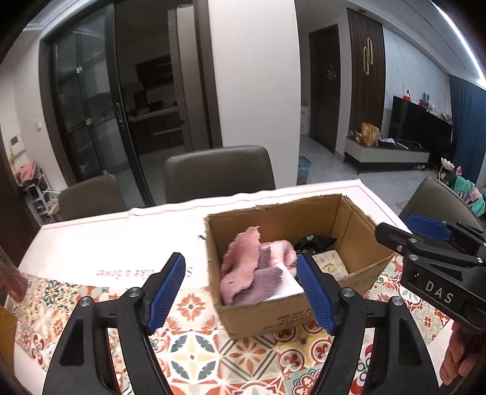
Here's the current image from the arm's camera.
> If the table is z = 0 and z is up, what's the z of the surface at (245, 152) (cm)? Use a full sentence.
The surface at (245, 152) is 9.0 centimetres above the table.
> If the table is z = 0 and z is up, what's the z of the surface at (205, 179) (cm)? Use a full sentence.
Measured up from the table, the surface at (205, 179) is at 2.7 centimetres.
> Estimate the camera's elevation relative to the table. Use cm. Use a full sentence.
The lens's height over the table is 32.6 centimetres.
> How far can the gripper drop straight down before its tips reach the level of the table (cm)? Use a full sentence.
The tool tip's height over the table is 21.9 centimetres.
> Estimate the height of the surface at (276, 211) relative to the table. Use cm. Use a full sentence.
Measured up from the table, the surface at (276, 211) is at 14.0 centimetres.
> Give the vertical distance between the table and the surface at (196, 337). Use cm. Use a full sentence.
Measured up from the table, the surface at (196, 337) is at 0.0 centimetres.
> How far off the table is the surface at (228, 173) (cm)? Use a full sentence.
Measured up from the table, the surface at (228, 173) is at 3.4 centimetres.
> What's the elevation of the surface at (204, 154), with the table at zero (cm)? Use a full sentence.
Measured up from the table, the surface at (204, 154) is at 10.0 centimetres.
